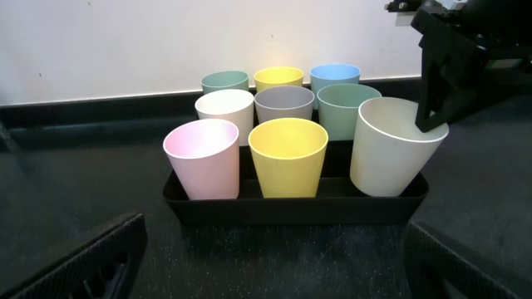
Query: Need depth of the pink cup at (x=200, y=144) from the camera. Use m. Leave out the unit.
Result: 0.312
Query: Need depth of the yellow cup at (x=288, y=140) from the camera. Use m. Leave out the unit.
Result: 0.307
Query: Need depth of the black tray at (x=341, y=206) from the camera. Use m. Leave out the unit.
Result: 0.268
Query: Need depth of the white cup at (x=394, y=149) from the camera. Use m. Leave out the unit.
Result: 0.231
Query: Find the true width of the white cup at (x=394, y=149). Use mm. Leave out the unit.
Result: 71
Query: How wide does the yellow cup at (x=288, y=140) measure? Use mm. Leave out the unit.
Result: 68
